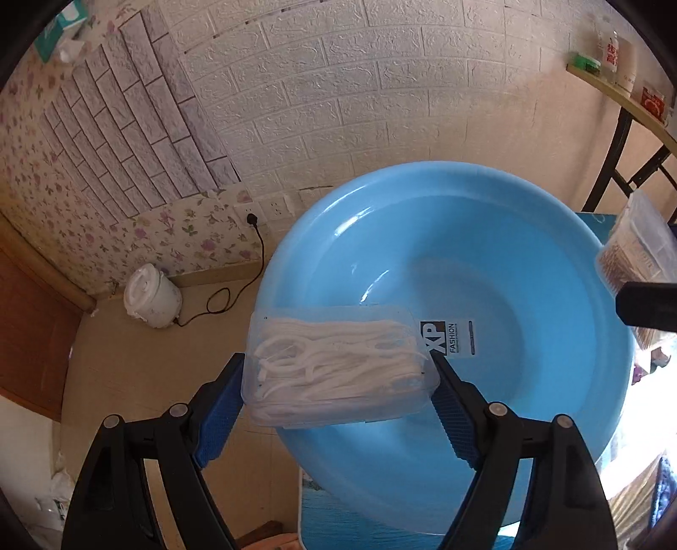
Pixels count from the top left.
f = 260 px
| depth of the printed label @ (448, 345) | 20 centimeters. |
| more remote of the small white rice cooker @ (152, 296) and the blue basin @ (486, 262) | The small white rice cooker. |
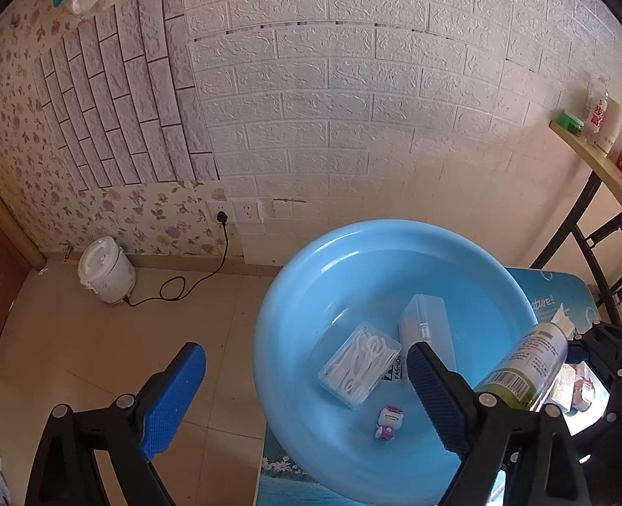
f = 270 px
| depth of the blue basin @ (332, 271) | 26 centimeters. |
| more remote of the surface at (376, 246) and the brick wall @ (327, 108) | The brick wall @ (327, 108). |
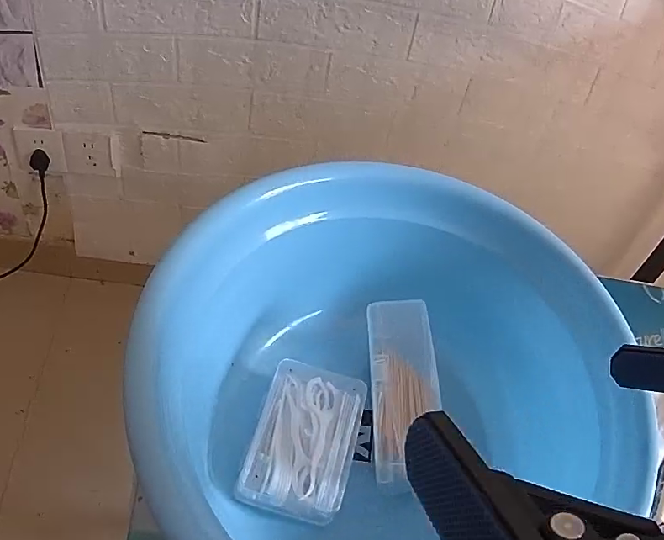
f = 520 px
| depth of the floss box @ (303, 436) | 25 centimeters. |
| more remote of the basin @ (164, 339) and the surface at (418, 54) | The surface at (418, 54). |
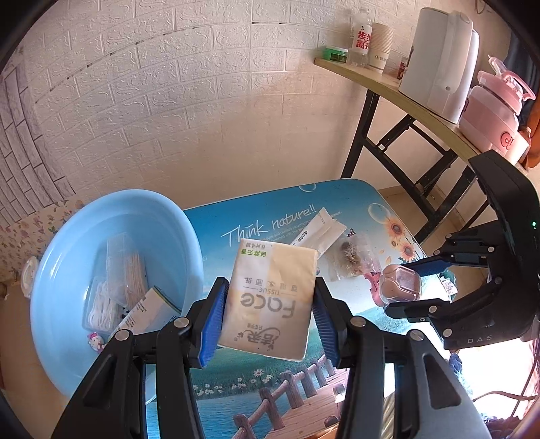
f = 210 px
| depth of the shelf @ (405, 98) | 25 centimeters. |
| more remote of the surface at (178, 310) and the beige tissue pack @ (272, 299) | The surface at (178, 310). |
